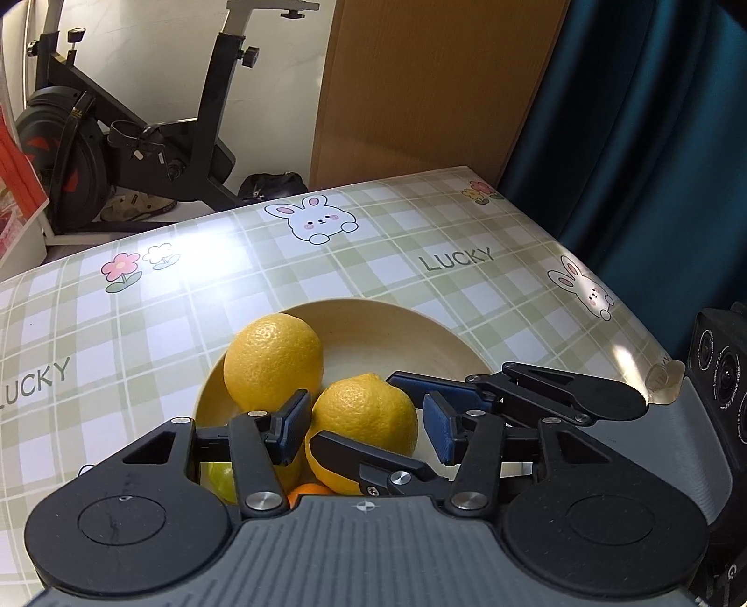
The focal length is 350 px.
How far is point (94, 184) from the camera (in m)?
0.736
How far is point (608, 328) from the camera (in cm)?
31.6
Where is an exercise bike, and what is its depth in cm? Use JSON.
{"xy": [180, 161], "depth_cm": 75.6}
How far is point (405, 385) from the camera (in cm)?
18.4
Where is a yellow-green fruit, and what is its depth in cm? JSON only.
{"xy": [273, 359], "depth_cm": 17.3}
